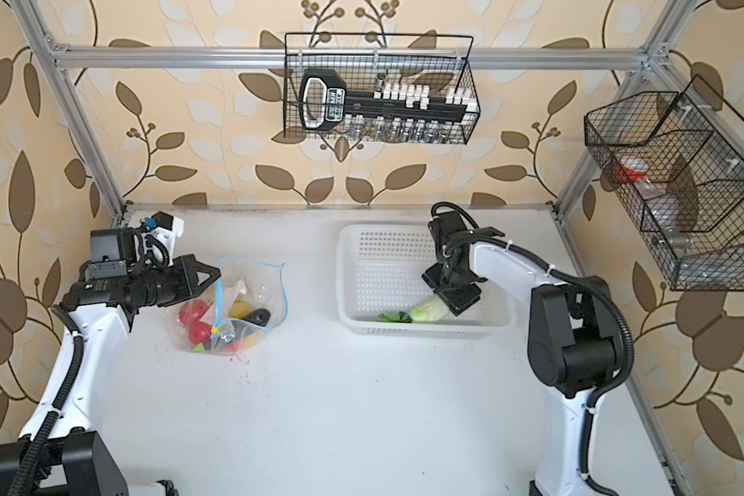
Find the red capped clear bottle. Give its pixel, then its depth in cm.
(634, 168), 81.8 cm
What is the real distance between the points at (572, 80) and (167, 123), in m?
0.89
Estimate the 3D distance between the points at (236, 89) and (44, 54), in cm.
37.5
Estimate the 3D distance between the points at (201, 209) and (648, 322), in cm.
104.9
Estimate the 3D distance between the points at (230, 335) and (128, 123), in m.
0.57
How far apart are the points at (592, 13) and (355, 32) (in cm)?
44.5
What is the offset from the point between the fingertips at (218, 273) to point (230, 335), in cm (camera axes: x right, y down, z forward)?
1.8, 11.1, 1.9
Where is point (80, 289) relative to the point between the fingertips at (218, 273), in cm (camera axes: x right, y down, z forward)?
-12.8, 1.2, -22.7
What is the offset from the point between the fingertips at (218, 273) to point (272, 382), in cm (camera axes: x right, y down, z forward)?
8.5, 22.3, 12.1
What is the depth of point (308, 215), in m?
1.23
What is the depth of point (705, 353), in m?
0.84
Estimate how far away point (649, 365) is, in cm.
94.8
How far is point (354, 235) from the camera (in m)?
1.04
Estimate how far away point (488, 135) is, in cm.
108.2
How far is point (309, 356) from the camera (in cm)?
96.1
